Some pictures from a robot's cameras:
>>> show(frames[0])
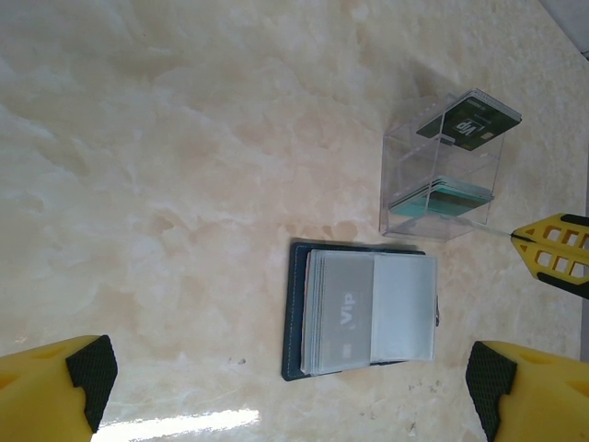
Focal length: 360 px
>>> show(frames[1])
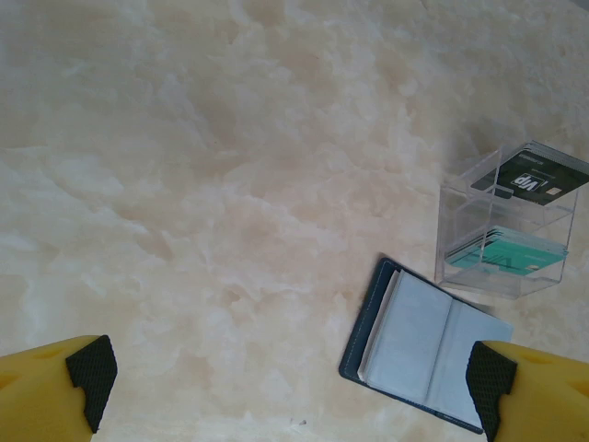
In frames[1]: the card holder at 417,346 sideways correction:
Right 10.7cm.
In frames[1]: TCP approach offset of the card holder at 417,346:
15.8cm.
